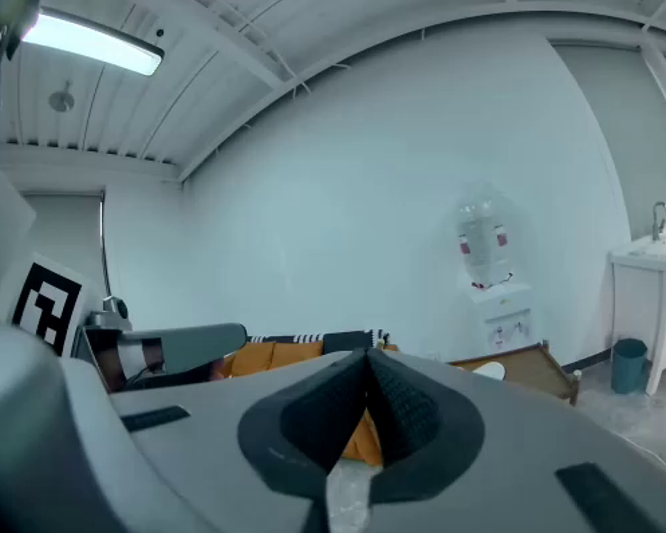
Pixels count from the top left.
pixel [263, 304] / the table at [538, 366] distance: 201cm.
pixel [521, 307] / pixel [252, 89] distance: 255cm.
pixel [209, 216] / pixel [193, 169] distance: 74cm.
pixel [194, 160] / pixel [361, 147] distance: 210cm.
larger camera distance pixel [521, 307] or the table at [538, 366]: Pixel [521, 307].
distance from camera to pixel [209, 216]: 227cm.
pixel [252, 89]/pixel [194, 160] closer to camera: Pixel [252, 89].
